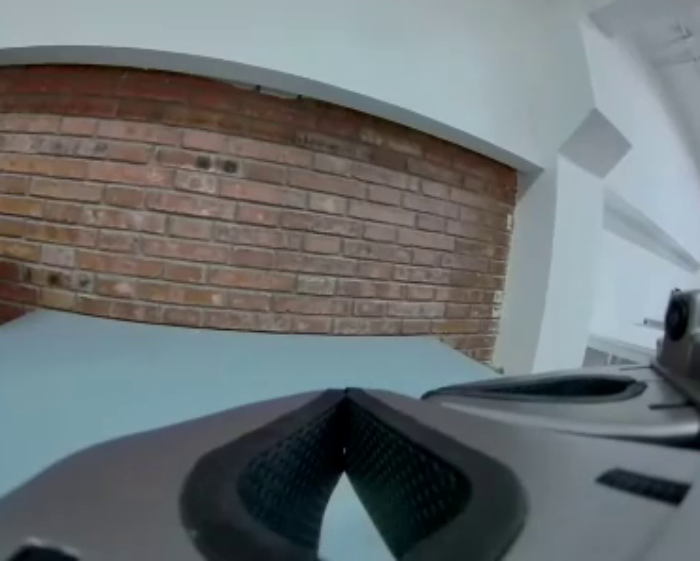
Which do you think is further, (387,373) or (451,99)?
(451,99)

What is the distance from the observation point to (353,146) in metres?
0.76

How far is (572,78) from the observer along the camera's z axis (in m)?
0.87

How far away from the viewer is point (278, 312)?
0.75 meters

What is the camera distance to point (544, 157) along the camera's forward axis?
870mm

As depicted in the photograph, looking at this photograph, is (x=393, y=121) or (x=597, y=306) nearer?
(x=393, y=121)

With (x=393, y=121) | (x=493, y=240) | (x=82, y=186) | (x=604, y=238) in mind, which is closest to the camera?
(x=82, y=186)

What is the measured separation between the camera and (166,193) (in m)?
0.61

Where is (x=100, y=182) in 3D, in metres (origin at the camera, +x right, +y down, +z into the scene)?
(-0.620, -0.232, 0.539)

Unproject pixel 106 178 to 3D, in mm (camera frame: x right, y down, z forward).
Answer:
(-606, -242, 543)

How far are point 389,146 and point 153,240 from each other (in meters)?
0.71

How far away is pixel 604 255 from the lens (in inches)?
43.54

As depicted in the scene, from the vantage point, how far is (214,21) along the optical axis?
456 mm

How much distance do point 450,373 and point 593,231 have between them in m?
0.91

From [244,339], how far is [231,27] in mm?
753

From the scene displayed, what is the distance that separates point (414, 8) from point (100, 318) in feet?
4.03

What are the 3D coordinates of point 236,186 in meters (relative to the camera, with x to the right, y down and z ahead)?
(-0.289, -0.238, 0.666)

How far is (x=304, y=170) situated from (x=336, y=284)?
327 mm

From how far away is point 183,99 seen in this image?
1.887ft

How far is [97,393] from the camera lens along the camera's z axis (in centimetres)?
33.1

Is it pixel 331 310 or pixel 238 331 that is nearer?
pixel 238 331

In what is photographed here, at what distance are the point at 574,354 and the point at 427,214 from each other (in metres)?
0.87

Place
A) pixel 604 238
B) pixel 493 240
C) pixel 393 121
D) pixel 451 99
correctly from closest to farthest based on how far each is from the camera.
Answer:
pixel 451 99 < pixel 393 121 < pixel 493 240 < pixel 604 238
